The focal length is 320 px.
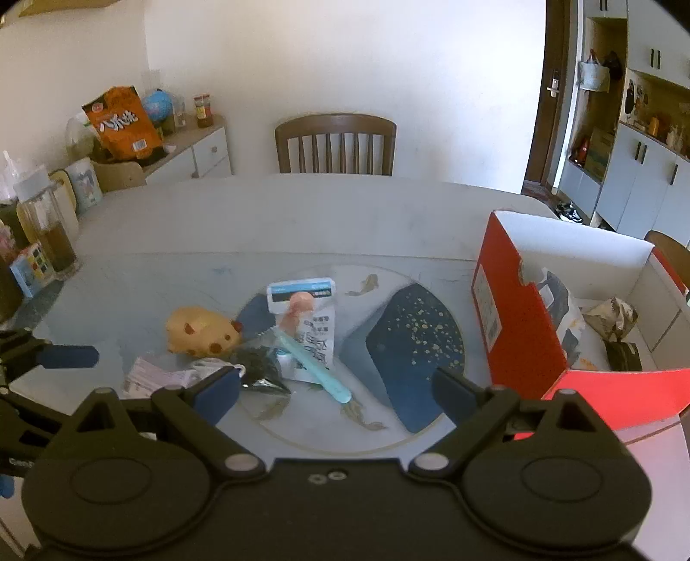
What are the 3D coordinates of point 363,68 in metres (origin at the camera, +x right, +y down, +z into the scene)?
(0.097, -0.847, 0.982)

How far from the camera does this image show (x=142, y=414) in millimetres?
74

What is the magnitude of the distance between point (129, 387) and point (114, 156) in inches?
32.04

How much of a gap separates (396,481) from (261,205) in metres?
0.559

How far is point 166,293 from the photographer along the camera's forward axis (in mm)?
381

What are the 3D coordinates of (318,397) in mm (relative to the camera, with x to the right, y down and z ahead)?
(-17, 90, 274)

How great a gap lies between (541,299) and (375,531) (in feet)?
0.722

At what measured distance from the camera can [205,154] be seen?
1.022m

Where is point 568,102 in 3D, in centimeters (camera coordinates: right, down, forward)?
(206.9, -172.2, 191.9)

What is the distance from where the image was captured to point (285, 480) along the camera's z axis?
5.1 cm

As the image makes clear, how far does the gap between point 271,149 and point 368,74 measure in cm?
50.6

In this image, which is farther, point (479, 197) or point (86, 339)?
point (479, 197)

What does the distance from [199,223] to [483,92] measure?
1.145m

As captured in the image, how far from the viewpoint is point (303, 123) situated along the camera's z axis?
105.3cm

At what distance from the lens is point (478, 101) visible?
1.006 metres

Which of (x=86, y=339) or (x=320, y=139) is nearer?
(x=86, y=339)

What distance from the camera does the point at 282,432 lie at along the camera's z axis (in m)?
0.248

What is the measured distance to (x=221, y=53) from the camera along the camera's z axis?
0.943 meters

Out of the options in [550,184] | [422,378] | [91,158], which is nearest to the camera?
[422,378]

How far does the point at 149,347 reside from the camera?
31.3 cm

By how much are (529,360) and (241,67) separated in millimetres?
1331

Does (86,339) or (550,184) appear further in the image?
(550,184)

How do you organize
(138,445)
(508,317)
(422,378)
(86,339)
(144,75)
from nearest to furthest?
(138,445)
(508,317)
(422,378)
(86,339)
(144,75)
